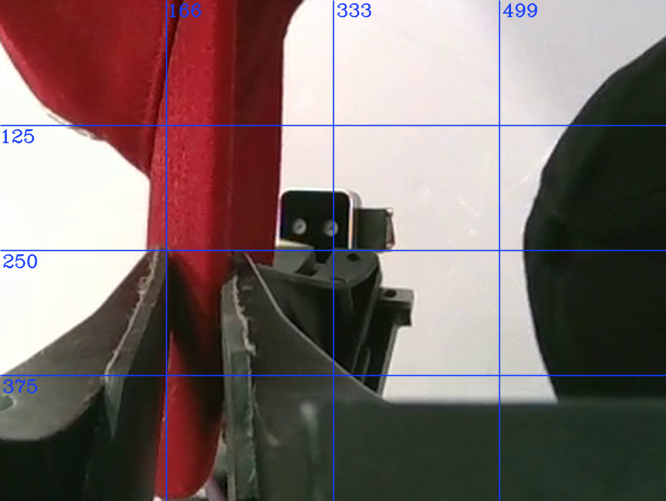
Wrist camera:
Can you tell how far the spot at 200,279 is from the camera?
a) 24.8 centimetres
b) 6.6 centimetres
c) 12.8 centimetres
c) 12.8 centimetres
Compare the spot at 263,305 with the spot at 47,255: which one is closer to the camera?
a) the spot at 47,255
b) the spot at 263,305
b) the spot at 263,305
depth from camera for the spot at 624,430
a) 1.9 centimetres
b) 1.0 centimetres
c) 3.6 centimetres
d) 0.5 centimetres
c) 3.6 centimetres
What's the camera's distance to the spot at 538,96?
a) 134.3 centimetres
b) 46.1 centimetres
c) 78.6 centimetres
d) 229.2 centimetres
c) 78.6 centimetres
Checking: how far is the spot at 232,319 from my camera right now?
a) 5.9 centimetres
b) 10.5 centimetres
b) 10.5 centimetres
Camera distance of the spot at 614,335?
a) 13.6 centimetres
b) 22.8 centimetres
b) 22.8 centimetres
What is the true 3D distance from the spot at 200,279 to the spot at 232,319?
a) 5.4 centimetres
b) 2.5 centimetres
b) 2.5 centimetres
